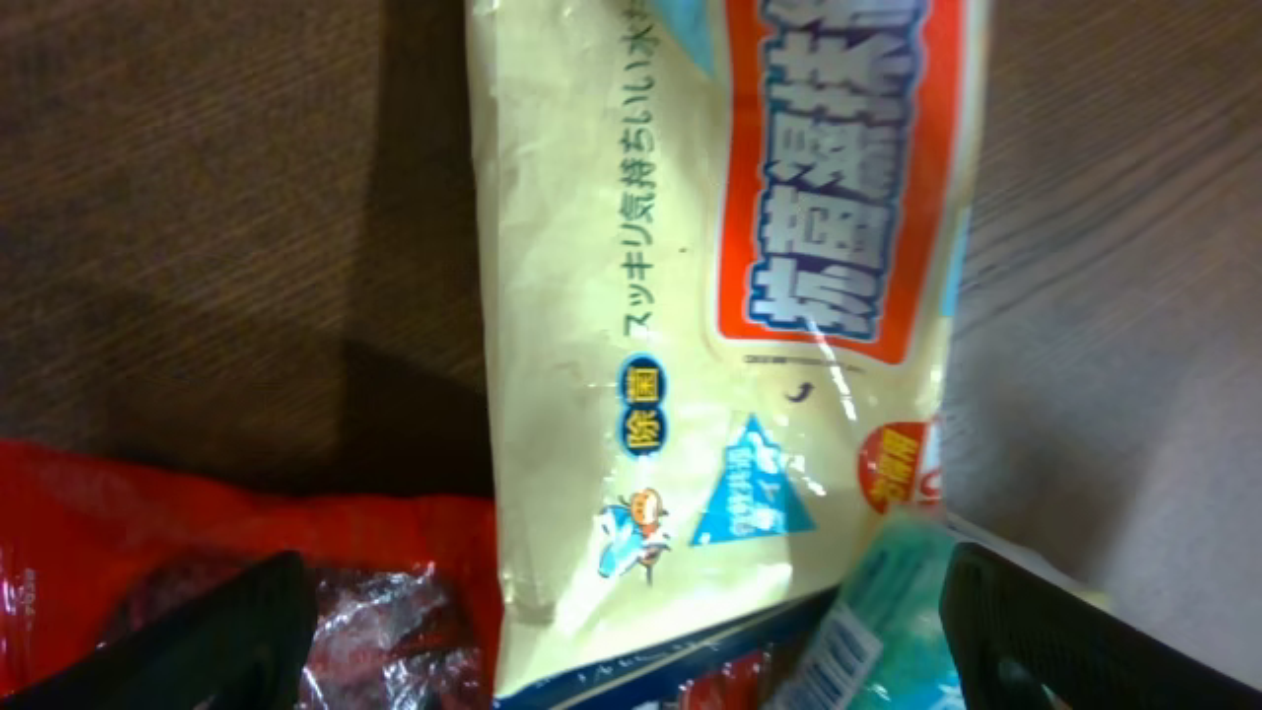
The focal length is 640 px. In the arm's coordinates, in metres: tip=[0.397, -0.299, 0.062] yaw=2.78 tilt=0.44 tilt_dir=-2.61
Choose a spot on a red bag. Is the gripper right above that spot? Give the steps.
Red bag: at (125, 535)
Going straight down, the gripper lands at: (584, 513)
Gap right in the image ≈ -0.079 m
Gap up in the image ≈ 0.000 m
Image right, in the arm's axes = (cos(yaw), sin(yaw)) = (cos(2.78), sin(2.78)) = (-0.935, 0.354)
Image up, in the arm's axes = (-sin(yaw), cos(yaw)) = (-0.354, -0.935)
Move = gap right · image right + gap up · image up = -0.079 · (-0.935, 0.354) + 0.000 · (-0.354, -0.935) = (0.074, -0.028) m
New position = tip + move = (0.397, -0.299) + (0.074, -0.028) = (0.471, -0.327) m
Distance to move = √(0.074² + (-0.028)²) = 0.079 m
Lined up (within 0.02 m)? 0.079 ≥ 0.02, so no
